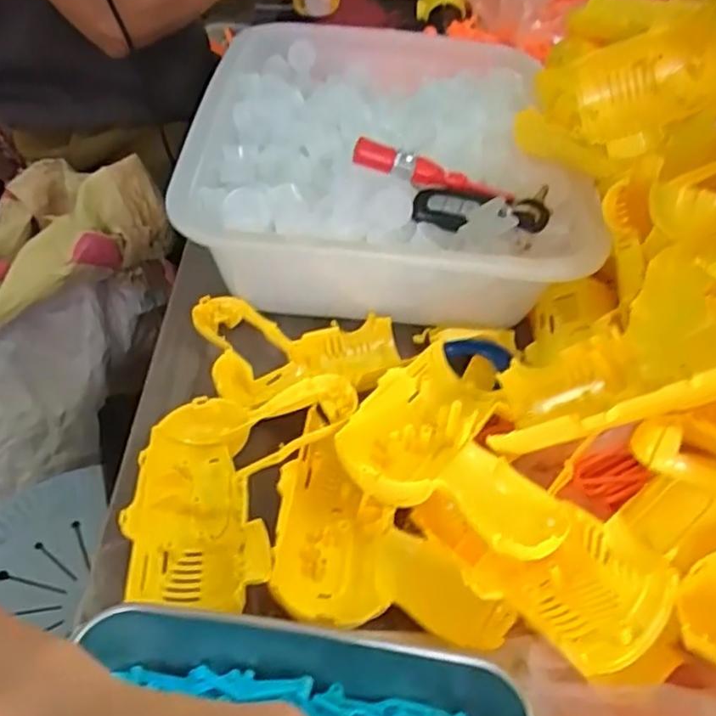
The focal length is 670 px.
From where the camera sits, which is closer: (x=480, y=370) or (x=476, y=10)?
(x=480, y=370)

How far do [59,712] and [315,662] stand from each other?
0.131 meters

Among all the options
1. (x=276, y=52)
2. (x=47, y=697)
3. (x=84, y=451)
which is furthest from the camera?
(x=84, y=451)

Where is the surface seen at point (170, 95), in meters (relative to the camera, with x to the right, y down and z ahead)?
(-0.249, -0.348, 0.884)

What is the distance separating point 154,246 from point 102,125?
257mm

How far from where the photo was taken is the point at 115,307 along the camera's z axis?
2.496ft

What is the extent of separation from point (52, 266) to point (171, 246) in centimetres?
16.3

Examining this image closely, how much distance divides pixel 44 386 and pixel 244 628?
1.715 ft

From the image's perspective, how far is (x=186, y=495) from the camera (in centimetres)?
37.4

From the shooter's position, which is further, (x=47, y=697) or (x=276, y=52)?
(x=276, y=52)

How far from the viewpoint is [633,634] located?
0.941 feet

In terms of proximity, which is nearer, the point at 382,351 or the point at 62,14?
the point at 382,351

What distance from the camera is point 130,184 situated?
2.458ft

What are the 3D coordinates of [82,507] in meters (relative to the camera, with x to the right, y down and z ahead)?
(-0.290, 0.157, 0.695)

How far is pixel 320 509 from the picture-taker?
0.377 meters

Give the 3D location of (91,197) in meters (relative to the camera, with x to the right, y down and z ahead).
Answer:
(-0.290, -0.174, 0.722)

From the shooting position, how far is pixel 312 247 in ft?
1.375

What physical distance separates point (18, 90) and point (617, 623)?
35.07 inches

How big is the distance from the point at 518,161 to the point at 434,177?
0.251 feet

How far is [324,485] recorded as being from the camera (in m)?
0.386

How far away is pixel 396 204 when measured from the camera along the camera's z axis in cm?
45.0

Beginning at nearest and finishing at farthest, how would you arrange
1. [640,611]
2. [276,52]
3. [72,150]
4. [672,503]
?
[640,611]
[672,503]
[276,52]
[72,150]

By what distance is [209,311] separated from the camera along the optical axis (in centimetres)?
47.3
